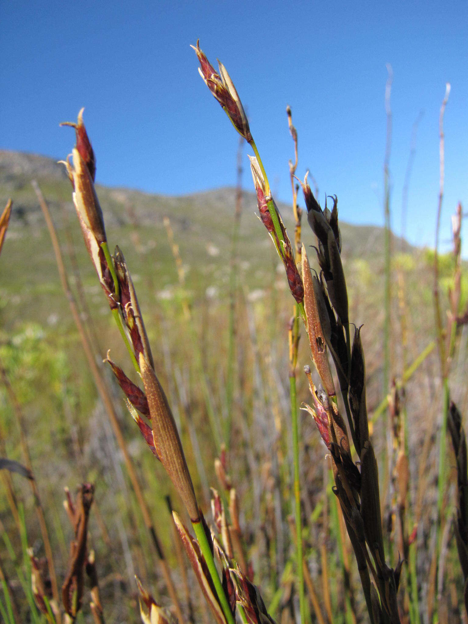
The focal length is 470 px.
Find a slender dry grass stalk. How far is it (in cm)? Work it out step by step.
Pixel: (387, 230)
Edges: (385, 392), (387, 63)
Span in the image = sqrt((387 - 385)^2 + (392 - 63)^2) = 329 px
Real span ≈ 20.3 cm
Depth = focal length * real span / span in the image = 470 * 20.3 / 329 = 29.0 cm
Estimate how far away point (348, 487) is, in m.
0.12
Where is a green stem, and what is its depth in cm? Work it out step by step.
Pixel: (231, 335)
Edges: (228, 446), (235, 218)
Span in the image = sqrt((235 - 228)^2 + (446 - 218)^2) = 228 px
Real span ≈ 17.8 cm
Depth = focal length * real span / span in the image = 470 * 17.8 / 228 = 36.7 cm
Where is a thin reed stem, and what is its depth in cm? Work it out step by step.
Pixel: (441, 341)
Edges: (434, 614), (448, 86)
Span in the image = sqrt((448 - 434)^2 + (614 - 86)^2) = 528 px
Real span ≈ 23.5 cm
Depth = focal length * real span / span in the image = 470 * 23.5 / 528 = 20.9 cm
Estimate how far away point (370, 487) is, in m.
0.12
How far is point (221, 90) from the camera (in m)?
0.12
